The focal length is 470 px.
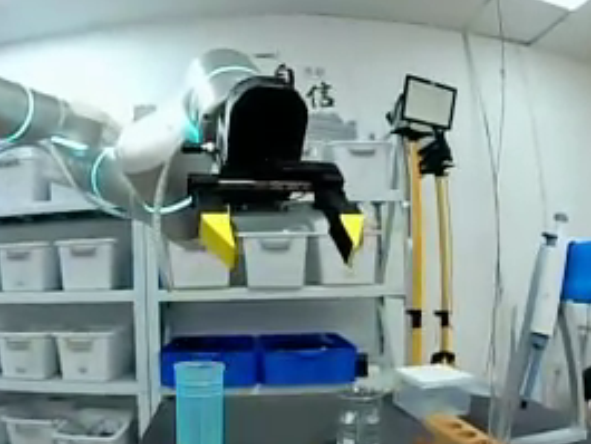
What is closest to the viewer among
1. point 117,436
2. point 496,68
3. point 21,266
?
point 117,436

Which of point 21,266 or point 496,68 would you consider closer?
point 21,266

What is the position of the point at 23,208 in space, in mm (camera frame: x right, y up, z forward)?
(-1239, 96, 1915)

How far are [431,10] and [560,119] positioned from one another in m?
1.217

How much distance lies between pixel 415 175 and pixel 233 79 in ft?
5.419

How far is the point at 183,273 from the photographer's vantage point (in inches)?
76.32

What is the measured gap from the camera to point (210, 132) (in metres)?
0.471

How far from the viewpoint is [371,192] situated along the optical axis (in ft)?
7.013

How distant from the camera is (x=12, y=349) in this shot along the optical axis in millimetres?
1830

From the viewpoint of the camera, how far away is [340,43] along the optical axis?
2813 millimetres

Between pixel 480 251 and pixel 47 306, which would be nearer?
pixel 47 306

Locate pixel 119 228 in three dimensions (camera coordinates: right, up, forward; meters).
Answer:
(-0.931, -0.022, 2.385)

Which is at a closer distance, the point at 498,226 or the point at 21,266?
the point at 21,266

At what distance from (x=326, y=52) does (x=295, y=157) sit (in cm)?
257.5

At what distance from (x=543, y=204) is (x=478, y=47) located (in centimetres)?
112.4

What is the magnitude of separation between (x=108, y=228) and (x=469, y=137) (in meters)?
2.236

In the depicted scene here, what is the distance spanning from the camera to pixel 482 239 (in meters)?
2.738

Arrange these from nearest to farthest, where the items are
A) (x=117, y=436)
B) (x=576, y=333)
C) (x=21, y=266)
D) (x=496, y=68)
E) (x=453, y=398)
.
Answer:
1. (x=576, y=333)
2. (x=453, y=398)
3. (x=117, y=436)
4. (x=21, y=266)
5. (x=496, y=68)

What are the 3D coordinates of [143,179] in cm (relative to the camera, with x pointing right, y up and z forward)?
(-17.5, 5.2, 52.9)

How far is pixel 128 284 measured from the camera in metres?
2.111

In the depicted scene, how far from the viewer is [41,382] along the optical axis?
1.820 meters

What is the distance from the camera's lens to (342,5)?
272.6 centimetres

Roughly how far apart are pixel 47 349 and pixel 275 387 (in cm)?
106.3
